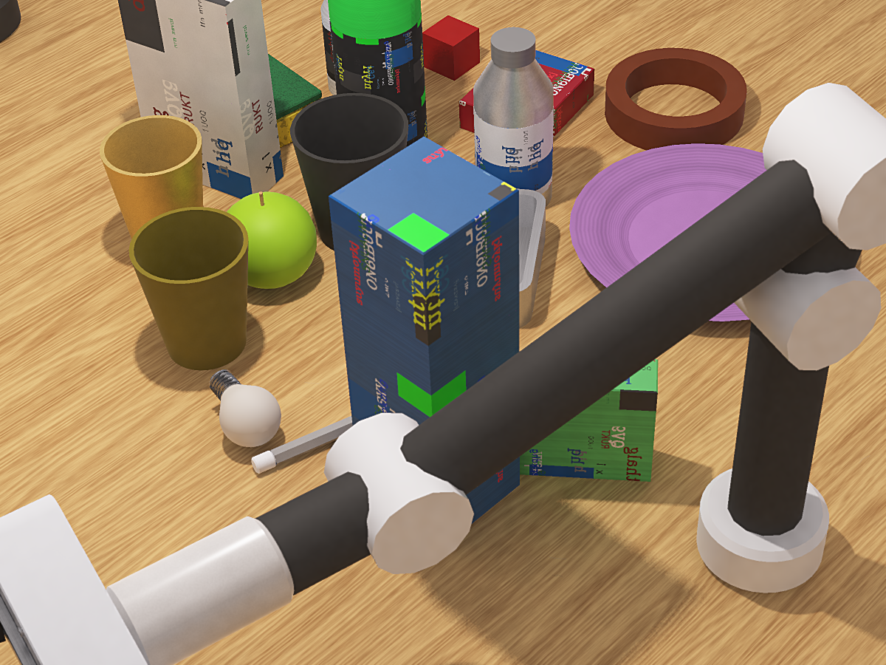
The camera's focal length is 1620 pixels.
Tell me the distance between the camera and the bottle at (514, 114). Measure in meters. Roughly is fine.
Approx. 1.09 meters

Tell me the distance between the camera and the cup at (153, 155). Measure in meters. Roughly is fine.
Approx. 1.12 meters

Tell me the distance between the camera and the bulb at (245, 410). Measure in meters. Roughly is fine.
Approx. 0.97 meters

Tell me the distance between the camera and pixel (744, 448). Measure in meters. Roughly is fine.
Approx. 0.86 meters

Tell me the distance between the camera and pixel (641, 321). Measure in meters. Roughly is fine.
Approx. 0.75 meters

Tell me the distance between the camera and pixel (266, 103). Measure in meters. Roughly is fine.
Approx. 1.14 meters

